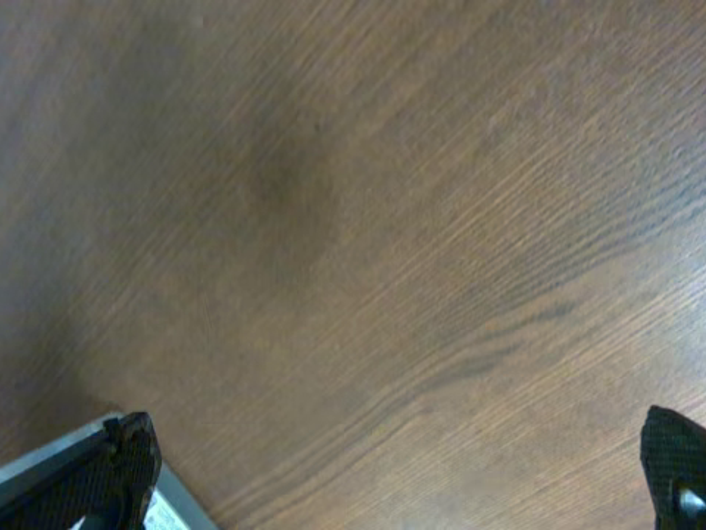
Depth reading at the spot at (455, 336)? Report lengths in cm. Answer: 25.7 cm
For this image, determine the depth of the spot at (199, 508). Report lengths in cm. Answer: 34.0 cm
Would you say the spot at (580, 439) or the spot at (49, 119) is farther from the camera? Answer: the spot at (49, 119)
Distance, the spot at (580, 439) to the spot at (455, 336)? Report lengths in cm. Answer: 8.5 cm
